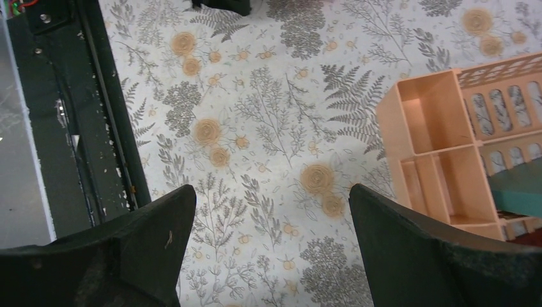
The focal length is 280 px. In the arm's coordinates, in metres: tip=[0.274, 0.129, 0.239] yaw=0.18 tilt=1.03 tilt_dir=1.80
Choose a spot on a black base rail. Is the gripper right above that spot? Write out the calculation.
Black base rail: at (96, 128)
Spot straight below the gripper: (291, 195)
Offset right in the image ~ -0.298 m
Offset up in the image ~ 0.105 m
Image right, in the arm's axes = (cos(yaw), sin(yaw)) = (cos(0.18), sin(0.18)) = (0.984, 0.179)
Image up, in the arm's axes = (-sin(yaw), cos(yaw)) = (-0.179, 0.984)
Move = offset right * image right + offset up * image up = -0.298 * (0.984, 0.179) + 0.105 * (-0.179, 0.984) = (-0.312, 0.050) m
New position = tip + move = (0.274, 0.129) + (-0.312, 0.050) = (-0.038, 0.179) m
Distance to move = sqrt((-0.312)**2 + 0.050**2) = 0.316 m
Lined up (within 0.02 m)? 0.316 >= 0.02, so no
